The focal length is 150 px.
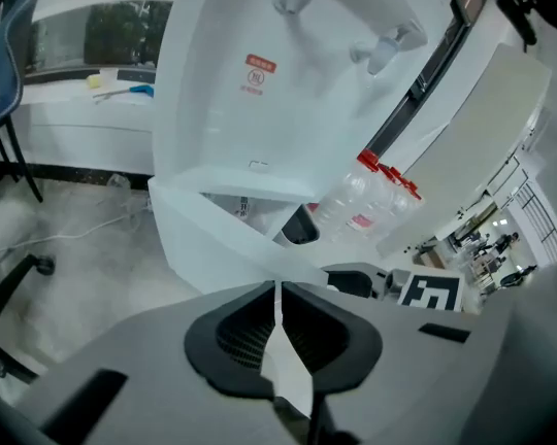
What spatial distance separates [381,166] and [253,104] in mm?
716

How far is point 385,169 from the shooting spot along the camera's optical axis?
618 mm

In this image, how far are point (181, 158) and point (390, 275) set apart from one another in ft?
0.987

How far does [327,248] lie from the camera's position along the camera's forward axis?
853 millimetres

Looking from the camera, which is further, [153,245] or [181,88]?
[153,245]

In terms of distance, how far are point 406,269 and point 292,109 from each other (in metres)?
1.614

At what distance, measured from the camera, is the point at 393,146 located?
964mm

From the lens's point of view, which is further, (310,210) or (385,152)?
(385,152)

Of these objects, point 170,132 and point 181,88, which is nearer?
point 181,88

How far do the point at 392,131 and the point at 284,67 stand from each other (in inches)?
51.83

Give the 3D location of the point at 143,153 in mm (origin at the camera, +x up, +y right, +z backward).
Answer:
(234, -486, -421)

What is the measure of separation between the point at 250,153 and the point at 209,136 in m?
0.064

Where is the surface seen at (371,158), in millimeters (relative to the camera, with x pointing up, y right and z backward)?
(244, 366, -519)

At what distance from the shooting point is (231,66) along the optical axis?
11.1cm

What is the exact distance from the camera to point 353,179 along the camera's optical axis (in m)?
0.529

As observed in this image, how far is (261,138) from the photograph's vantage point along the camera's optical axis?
0.199 metres

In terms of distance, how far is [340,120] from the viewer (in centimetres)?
19.3

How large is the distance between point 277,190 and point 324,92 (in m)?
0.162

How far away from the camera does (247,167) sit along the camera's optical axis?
0.769 ft

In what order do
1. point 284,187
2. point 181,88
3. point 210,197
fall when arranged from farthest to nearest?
1. point 210,197
2. point 284,187
3. point 181,88

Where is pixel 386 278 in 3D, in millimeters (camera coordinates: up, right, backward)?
(-75, 137, -174)

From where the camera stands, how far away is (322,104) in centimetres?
17.1

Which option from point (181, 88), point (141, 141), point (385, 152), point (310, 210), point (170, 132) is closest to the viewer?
point (181, 88)
